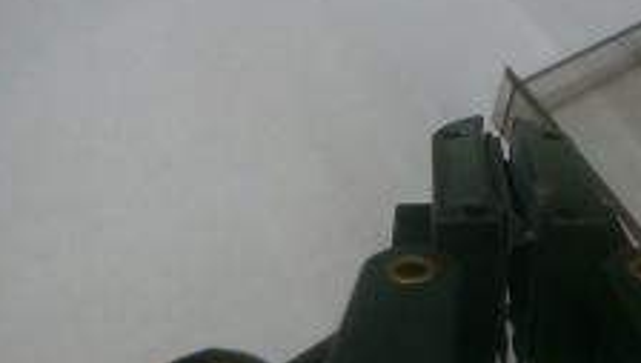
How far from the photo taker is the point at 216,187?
0.204 meters

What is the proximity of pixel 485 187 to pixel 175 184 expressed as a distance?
14.1cm

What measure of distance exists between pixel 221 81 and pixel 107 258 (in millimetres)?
69

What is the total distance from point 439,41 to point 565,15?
5.4 centimetres

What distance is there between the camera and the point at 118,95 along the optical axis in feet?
0.735

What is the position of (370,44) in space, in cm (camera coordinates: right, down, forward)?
(1.9, -5.1, 22.9)

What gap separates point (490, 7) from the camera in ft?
0.772

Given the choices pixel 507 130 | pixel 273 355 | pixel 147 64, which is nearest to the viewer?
pixel 273 355

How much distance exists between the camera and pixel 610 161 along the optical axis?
0.652 feet

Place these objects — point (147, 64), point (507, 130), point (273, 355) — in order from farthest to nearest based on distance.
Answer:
point (147, 64) → point (507, 130) → point (273, 355)

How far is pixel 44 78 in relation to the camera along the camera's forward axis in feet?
0.752

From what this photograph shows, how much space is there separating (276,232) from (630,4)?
0.168m

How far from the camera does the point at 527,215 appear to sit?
79mm

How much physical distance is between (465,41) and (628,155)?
7.3 centimetres

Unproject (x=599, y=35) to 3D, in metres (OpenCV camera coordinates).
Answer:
(0.108, -0.057, 0.225)

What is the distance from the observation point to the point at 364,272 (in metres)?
0.072

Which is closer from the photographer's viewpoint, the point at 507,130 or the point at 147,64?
the point at 507,130

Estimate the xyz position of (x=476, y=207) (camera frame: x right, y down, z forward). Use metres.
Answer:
(0.020, 0.003, 0.077)

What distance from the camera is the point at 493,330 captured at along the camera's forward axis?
0.079 m

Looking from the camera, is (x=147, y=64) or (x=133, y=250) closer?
(x=133, y=250)

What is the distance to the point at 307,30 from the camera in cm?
23.4

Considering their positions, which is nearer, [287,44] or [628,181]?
[628,181]

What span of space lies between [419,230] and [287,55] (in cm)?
15.5
